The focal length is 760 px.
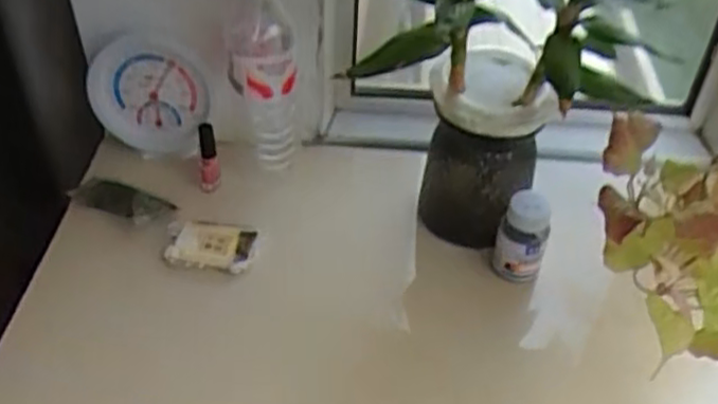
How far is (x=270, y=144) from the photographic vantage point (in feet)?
2.525

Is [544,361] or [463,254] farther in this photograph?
[544,361]

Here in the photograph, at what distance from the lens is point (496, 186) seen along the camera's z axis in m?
0.681

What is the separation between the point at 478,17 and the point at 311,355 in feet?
1.505

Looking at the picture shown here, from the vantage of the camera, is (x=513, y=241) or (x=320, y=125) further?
(x=320, y=125)

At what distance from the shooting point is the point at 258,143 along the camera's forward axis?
77.5 cm

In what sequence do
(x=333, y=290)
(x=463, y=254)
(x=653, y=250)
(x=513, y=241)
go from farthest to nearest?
1. (x=333, y=290)
2. (x=463, y=254)
3. (x=513, y=241)
4. (x=653, y=250)

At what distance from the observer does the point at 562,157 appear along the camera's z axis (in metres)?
0.838

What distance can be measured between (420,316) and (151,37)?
0.427 m

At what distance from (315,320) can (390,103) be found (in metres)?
0.260

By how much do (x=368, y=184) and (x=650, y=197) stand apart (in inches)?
13.25

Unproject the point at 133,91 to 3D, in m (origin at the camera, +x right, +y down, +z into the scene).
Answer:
(-0.234, -0.115, 0.789)

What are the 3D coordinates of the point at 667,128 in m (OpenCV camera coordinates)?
(0.348, -0.083, 0.853)

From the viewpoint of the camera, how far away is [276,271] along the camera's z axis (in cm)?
84.1

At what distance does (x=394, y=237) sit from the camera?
83.5 cm

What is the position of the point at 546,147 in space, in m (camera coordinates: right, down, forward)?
(0.202, -0.059, 0.815)

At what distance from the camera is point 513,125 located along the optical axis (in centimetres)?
63.9

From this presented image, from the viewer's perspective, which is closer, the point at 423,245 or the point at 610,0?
the point at 610,0

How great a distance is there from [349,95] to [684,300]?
0.449m

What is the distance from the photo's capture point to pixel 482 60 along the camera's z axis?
0.683 meters

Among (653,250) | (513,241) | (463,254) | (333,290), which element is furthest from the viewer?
(333,290)

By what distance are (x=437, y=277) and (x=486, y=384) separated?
22.1cm

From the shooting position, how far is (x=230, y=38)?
0.670 m
